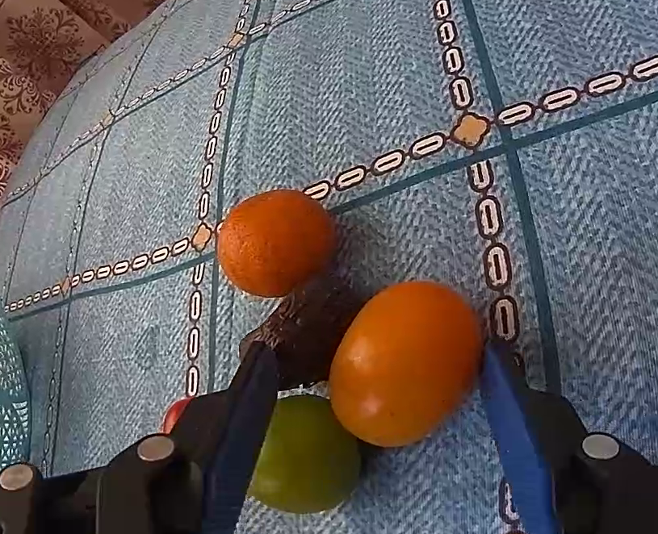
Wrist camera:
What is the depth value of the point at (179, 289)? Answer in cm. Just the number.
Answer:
22.0
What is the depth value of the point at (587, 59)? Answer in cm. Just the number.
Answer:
13.8
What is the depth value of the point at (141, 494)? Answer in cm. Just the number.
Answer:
7.0
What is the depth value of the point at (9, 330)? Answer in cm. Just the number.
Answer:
26.5
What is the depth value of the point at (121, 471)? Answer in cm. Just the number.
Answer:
7.5
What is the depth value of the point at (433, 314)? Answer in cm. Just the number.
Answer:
11.5
